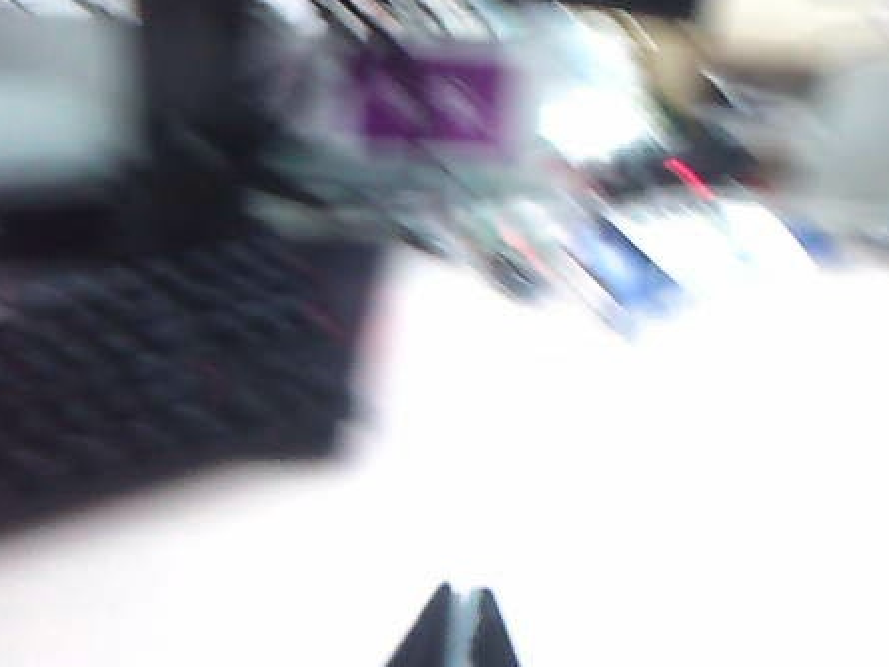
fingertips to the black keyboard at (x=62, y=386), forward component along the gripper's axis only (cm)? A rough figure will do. 30
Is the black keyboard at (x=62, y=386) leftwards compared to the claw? yes
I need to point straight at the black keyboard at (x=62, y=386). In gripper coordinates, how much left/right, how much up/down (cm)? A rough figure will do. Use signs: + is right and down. (-24, 21)
